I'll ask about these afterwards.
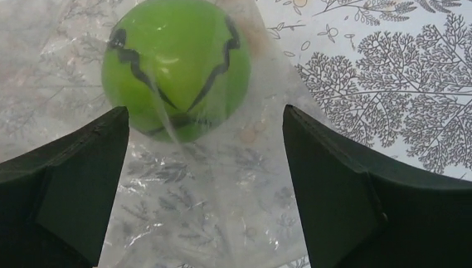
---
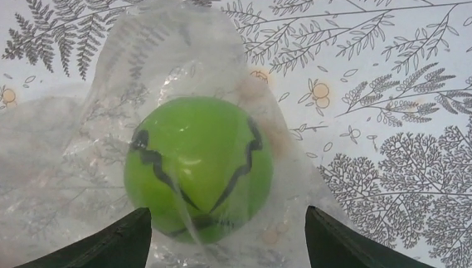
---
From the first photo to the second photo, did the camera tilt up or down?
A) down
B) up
B) up
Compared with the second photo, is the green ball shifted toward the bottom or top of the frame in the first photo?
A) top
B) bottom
A) top
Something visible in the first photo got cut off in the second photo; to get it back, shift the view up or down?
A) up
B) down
B) down
